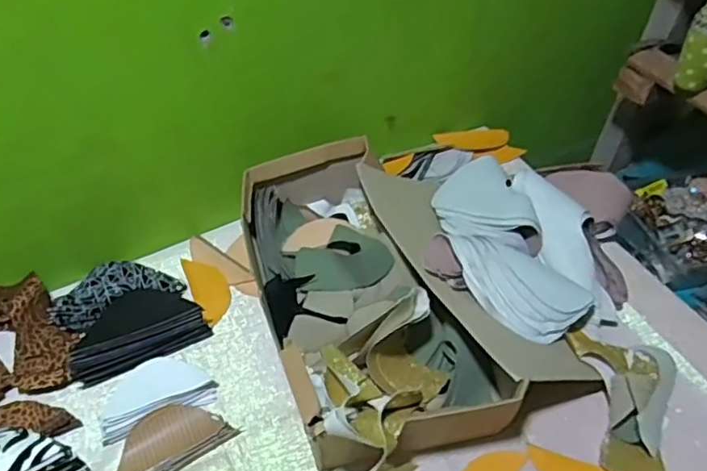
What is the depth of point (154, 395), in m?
0.627
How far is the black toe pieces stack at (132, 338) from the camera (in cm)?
68.3
